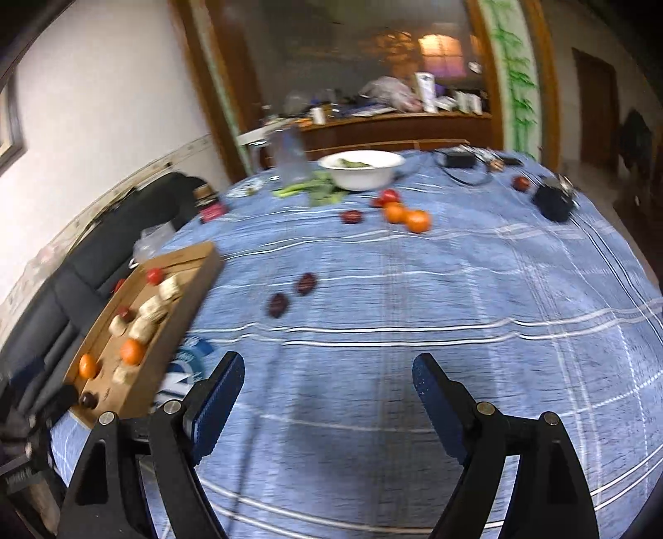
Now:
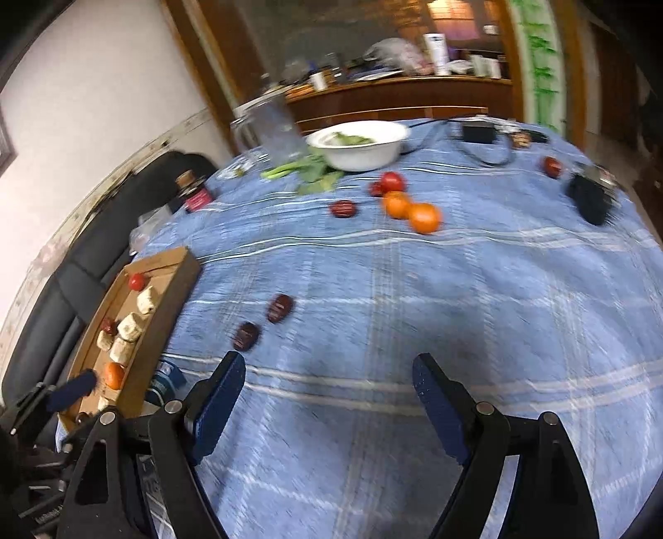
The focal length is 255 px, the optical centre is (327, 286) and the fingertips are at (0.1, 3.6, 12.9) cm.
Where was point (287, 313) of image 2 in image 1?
[313, 287]
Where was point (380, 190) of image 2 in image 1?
[380, 204]
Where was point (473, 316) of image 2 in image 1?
[460, 281]
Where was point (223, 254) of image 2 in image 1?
[245, 251]
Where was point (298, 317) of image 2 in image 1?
[322, 290]
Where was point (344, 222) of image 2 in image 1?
[353, 226]
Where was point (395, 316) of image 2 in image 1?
[401, 284]
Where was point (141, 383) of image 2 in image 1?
[162, 358]
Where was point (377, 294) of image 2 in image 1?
[385, 271]
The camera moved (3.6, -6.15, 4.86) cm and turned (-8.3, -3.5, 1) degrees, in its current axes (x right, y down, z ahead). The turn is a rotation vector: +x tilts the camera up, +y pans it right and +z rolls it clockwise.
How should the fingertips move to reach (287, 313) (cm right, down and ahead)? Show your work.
In image 1: (313, 287)
Lens distortion: small
Corrected for the turn = (313, 287) rotated by (8.3, 3.5, -1) degrees = (328, 250)
Parallax in y = 250 − 313 = -63 px
Pixels from centre = 250 − 286 = -36 px
Depth = (focal length × move down − pixels from centre × move ahead) / parallax = (255 × (-6.15) − (-36) × 4.86) / (-63) = (-1568.25 − (-174.96)) / (-63) = -1393.29 / (-63) = 22.1 cm
Right of the camera = (x − centre x) × depth / focal length = (287 − 327) × 22.1 / 255 = -3.5 cm
Down from the camera = (y − centre y) × depth / focal length = (313 − 286) × 22.1 / 255 = 2.3 cm
From the fingertips = (right, down, depth) − fingertips = (-3.5, 2.3, 22.1) − (0.1, 3.6, 12.9) = (-3.6, -1.3, 9.2) cm
Would the fingertips close on that exact spot? no
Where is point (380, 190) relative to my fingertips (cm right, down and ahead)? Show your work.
In image 1: (380, 204)
Lens distortion: small
Corrected for the turn = (380, 204) rotated by (8.3, 3.5, -1) degrees = (398, 158)
Parallax in y = 158 − 190 = -32 px
Pixels from centre = 158 − 286 = -128 px
Depth = (focal length × move down − pixels from centre × move ahead) / parallax = (255 × (-6.15) − (-128) × 4.86) / (-32) = (-1568.25 − (-622.08)) / (-32) = -946.17 / (-32) = 29.6 cm
Right of the camera ≈ 6.5 cm
Down from the camera ≈ -11.9 cm
From the fingertips = (right, down, depth) − fingertips = (6.5, -11.9, 29.6) − (0.1, 3.6, 12.9) = (6.4, -15.5, 16.7) cm
Would the fingertips close on that exact spot? no
